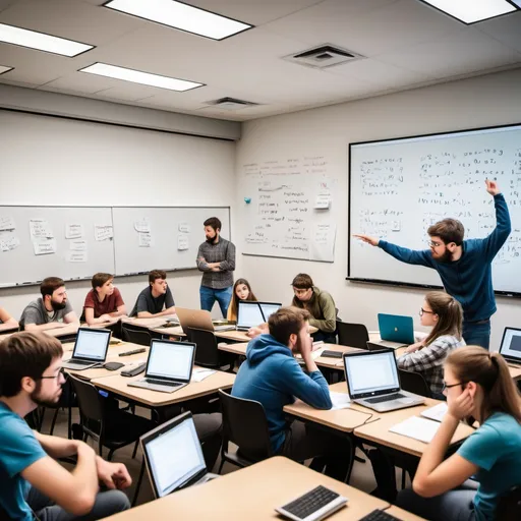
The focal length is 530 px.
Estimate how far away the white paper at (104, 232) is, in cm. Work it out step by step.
Endpoints: (94, 233), (113, 233)
True size ≈ 23.0 cm
Apparent size = 113 - 94 = 19 px
Distance from the camera = focal length * true size / apparent size = 530 * 23.0 / 19 = 641.6 cm
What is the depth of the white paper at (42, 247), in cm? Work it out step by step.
Endpoints: (33, 246), (56, 246)
True size ≈ 26.1 cm
Apparent size = 56 - 33 = 23 px
Distance from the camera = focal length * true size / apparent size = 530 * 26.1 / 23 = 601.4 cm
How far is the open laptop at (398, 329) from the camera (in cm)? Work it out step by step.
Endpoints: (378, 329), (413, 329)
True size ≈ 27.4 cm
Apparent size = 413 - 378 = 35 px
Distance from the camera = focal length * true size / apparent size = 530 * 27.4 / 35 = 414.9 cm
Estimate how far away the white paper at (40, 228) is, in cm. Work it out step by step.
Endpoints: (29, 230), (51, 230)
True size ≈ 25.0 cm
Apparent size = 51 - 29 = 22 px
Distance from the camera = focal length * true size / apparent size = 530 * 25.0 / 22 = 602.3 cm
